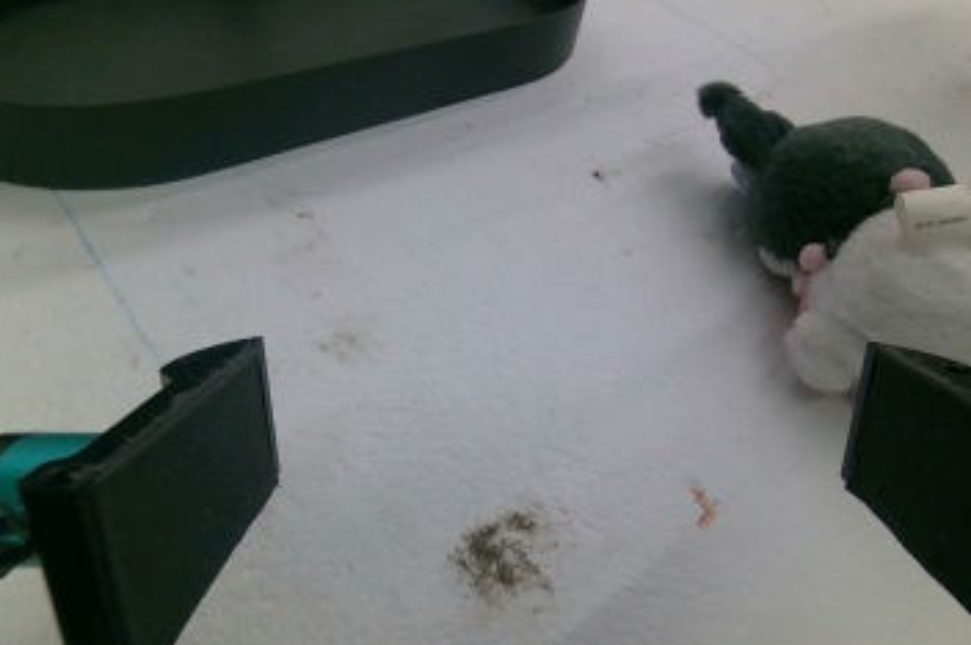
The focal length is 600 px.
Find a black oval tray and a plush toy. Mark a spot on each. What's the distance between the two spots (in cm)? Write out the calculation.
Black oval tray: at (136, 125), depth ≈ 18.4 cm
Plush toy: at (867, 227), depth ≈ 16.9 cm
Difference in the image plane ≈ 21.9 cm
Depth difference = 18.4 − 16.9 = 1.5 cm
Total distance = √(difference in the image plane² + depth difference²) = √(21.9² + 1.5²) = 22.0 cm
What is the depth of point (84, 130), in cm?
17.9
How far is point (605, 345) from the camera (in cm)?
18.7
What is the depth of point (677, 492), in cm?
16.0
